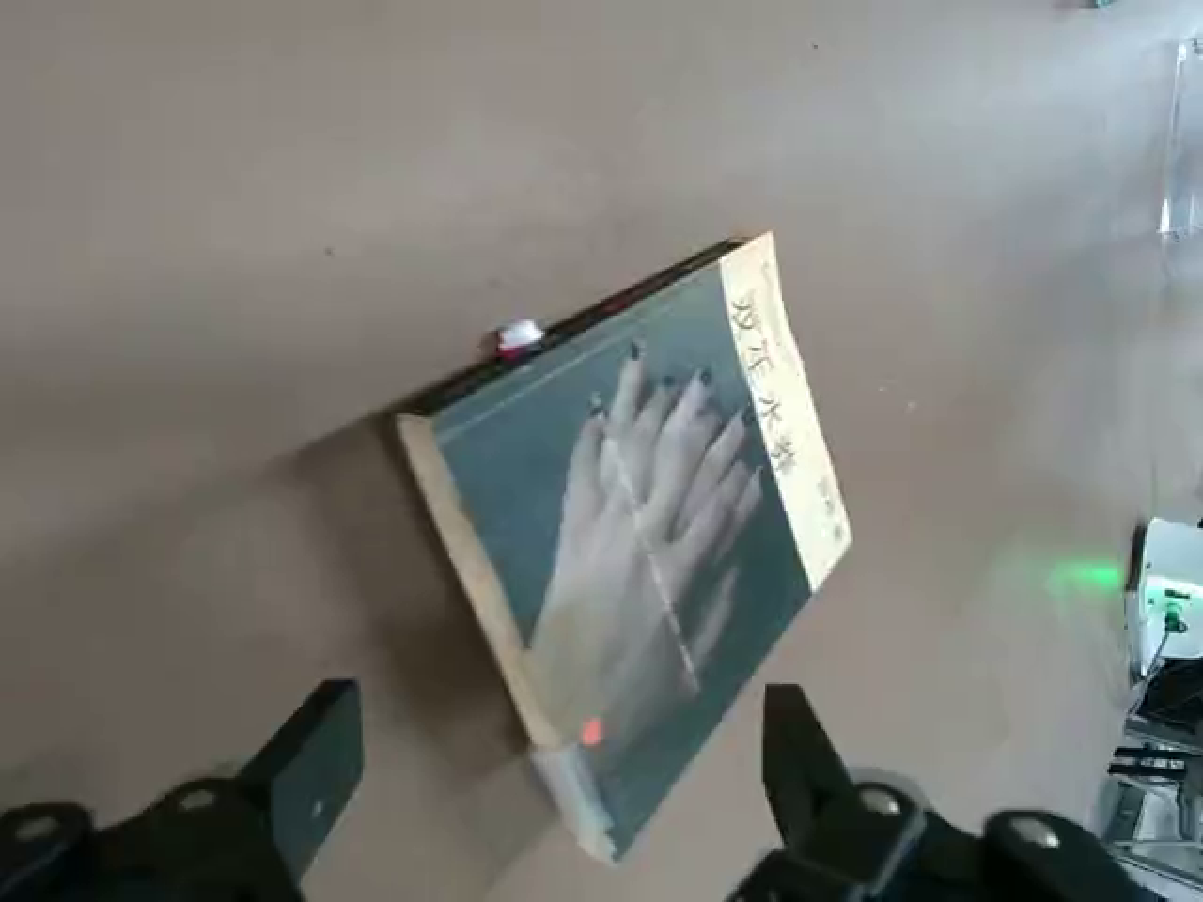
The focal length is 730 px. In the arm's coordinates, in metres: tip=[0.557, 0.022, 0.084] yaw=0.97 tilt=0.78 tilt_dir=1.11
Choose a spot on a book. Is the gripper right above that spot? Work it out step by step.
Book: at (628, 487)
Going straight down, the gripper lands at: (380, 626)
Gap right in the image ≈ 0.076 m
Gap up in the image ≈ 0.040 m
Image right, in the arm's axes = (cos(yaw), sin(yaw)) = (cos(0.97), sin(0.97)) = (0.565, 0.825)
Image up, in the arm's axes = (-sin(yaw), cos(yaw)) = (-0.825, 0.565)
Move = gap right × image right + gap up × image up = 0.076 × (0.565, 0.825) + 0.040 × (-0.825, 0.565) = (0.010, 0.085) m
New position = tip + move = (0.557, 0.022) + (0.010, 0.085) = (0.567, 0.107) m
Distance to move = √(0.010² + 0.085²) = 0.086 m
Lined up (within 0.02 m)? 0.086 ≥ 0.02, so no
